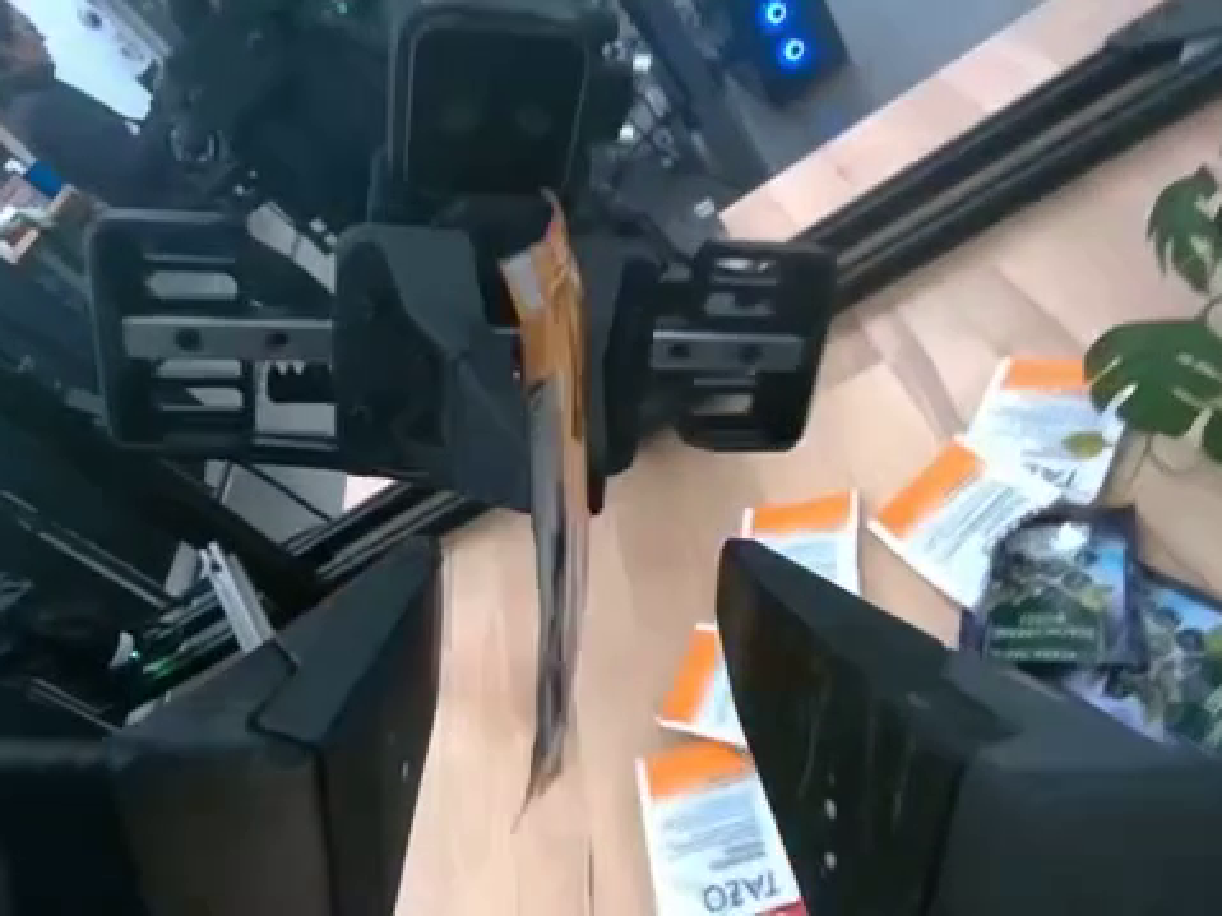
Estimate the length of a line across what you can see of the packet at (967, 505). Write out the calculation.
True size ~ 6.4 cm
Edge pixels: (918, 569), (1000, 465)
Apparent size = sqrt((1000 - 918)**2 + (569 - 465)**2) = 132 px
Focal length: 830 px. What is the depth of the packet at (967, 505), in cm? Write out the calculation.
Depth = focal length * true size / apparent size = 830 * 6.4 / 132 = 40.2 cm
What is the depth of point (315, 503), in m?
0.765
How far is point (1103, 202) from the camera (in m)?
0.449
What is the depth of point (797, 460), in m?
0.480
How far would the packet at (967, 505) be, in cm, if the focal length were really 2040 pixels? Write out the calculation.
Depth = focal length * true size / apparent size = 2040 * 6.4 / 132 = 98.9 cm
